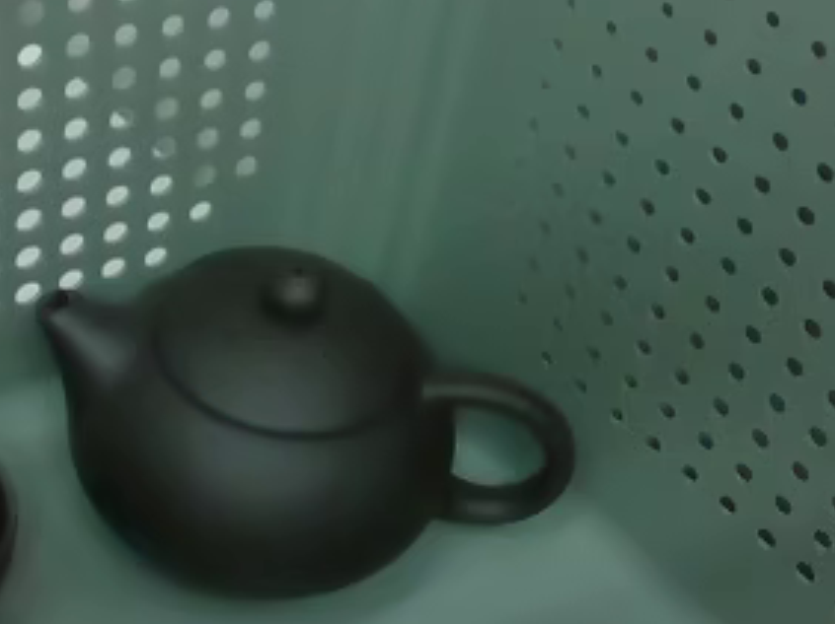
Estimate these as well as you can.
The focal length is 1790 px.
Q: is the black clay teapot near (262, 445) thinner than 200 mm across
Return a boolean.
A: True
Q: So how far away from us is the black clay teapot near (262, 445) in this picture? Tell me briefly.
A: Estimated at 352 mm.
